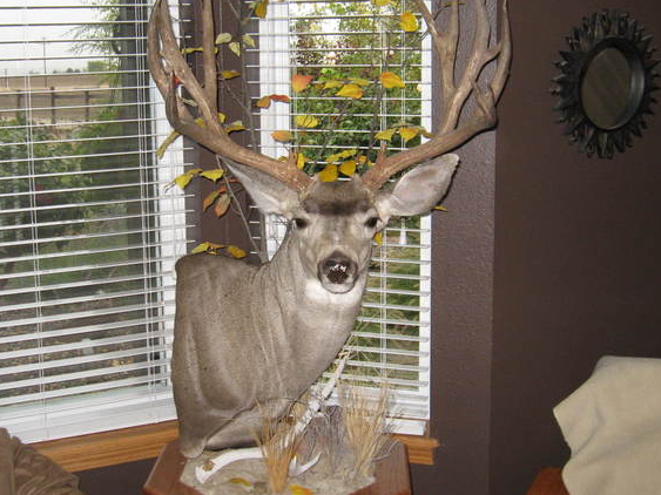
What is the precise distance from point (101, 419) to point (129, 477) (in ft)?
0.79

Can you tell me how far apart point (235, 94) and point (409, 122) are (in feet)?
2.10

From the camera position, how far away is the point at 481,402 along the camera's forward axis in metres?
2.64

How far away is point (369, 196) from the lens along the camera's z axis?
2.03m

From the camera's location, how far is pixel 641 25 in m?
2.81

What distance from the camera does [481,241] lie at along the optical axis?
2.54 m

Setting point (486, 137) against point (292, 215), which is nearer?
point (292, 215)

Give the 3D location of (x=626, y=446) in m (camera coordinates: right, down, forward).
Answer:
(0.84, 0.57, 2.15)

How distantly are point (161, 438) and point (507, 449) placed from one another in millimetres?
1266

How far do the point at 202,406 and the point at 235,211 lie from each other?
84 cm

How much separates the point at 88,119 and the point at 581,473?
6.62ft

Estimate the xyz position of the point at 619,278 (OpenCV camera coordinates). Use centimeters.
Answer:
(113, 12, 293)

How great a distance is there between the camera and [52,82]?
2.59 meters

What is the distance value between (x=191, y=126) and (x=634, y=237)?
1.86m

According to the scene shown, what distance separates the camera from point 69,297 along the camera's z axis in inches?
106

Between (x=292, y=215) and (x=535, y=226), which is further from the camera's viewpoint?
(x=535, y=226)

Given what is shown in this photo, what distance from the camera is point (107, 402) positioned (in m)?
2.82

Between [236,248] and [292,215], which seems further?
[236,248]

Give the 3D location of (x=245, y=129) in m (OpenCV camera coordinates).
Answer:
(-0.30, -0.41, 2.58)

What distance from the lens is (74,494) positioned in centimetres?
221

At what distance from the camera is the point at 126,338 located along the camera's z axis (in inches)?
108
